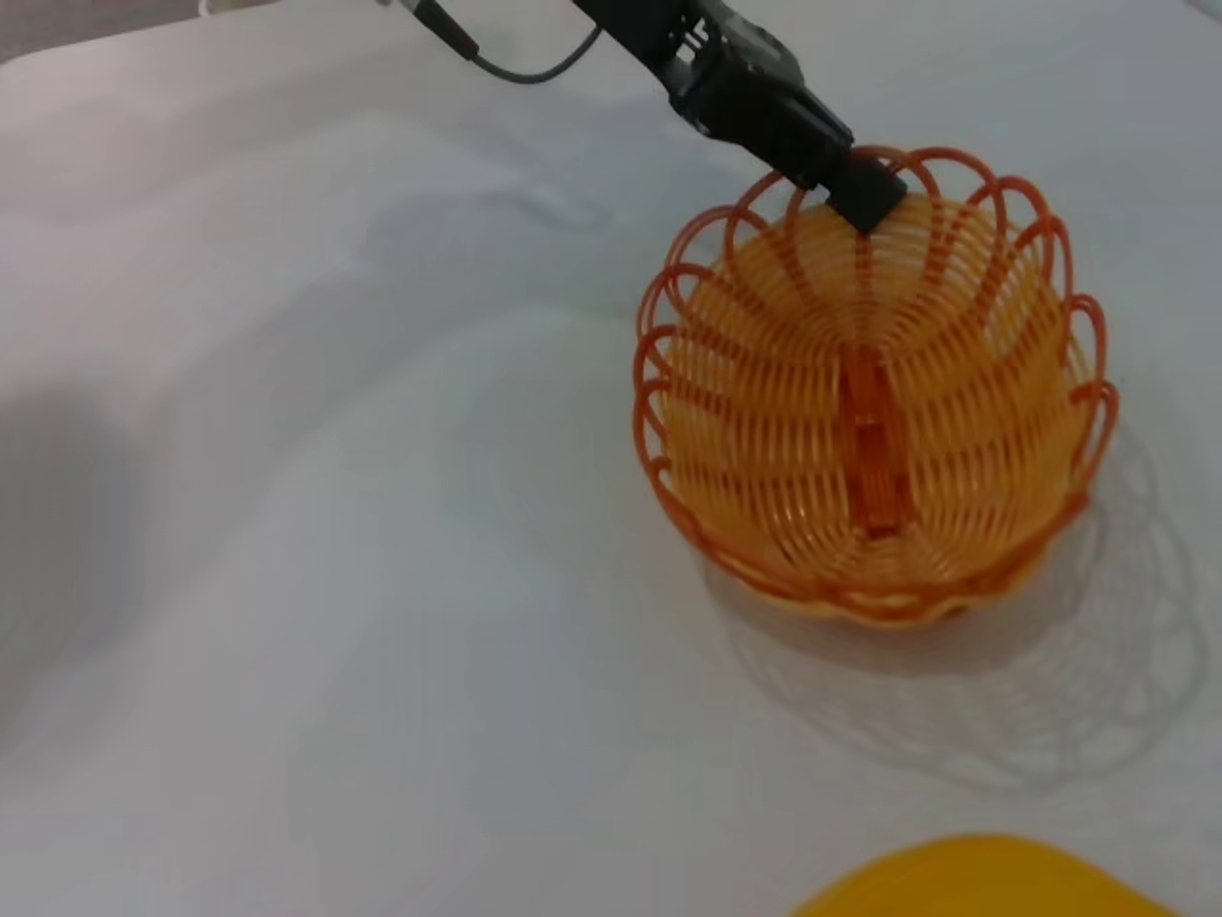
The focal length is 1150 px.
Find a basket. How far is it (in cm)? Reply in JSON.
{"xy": [875, 415], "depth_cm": 35.3}
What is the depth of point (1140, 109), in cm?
48.8
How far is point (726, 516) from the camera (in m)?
0.328
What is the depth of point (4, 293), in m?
0.471
